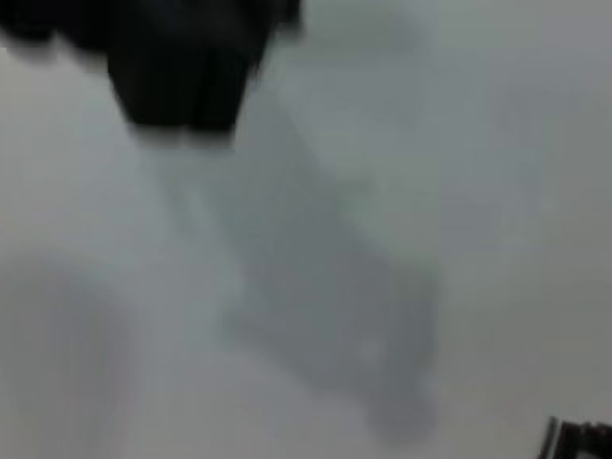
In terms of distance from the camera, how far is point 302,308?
16.34 inches

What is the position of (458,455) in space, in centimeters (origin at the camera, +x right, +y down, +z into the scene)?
(6.1, 9.0, 38.3)

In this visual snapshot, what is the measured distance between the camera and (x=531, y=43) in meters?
0.519

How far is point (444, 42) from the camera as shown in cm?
51.3

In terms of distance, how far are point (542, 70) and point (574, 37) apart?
0.035 metres

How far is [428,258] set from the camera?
1.427 ft

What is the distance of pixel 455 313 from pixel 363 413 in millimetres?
64

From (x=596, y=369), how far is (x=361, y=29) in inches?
8.61

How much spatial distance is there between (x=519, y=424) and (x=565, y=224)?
0.349ft

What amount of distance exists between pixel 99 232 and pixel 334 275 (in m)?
0.105

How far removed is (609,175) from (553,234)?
5.0 cm

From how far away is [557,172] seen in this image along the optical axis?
46.7cm

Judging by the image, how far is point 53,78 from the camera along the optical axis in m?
0.473

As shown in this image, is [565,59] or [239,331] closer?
[239,331]

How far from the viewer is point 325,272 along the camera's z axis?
426mm

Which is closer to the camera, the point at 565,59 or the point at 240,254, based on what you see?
the point at 240,254

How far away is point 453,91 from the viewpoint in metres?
0.492

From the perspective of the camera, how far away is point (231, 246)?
0.429 meters

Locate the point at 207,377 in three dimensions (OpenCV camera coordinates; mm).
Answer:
(-40, 60, 392)

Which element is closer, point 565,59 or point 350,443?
point 350,443

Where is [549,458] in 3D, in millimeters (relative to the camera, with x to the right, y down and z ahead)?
(98, 93, 388)
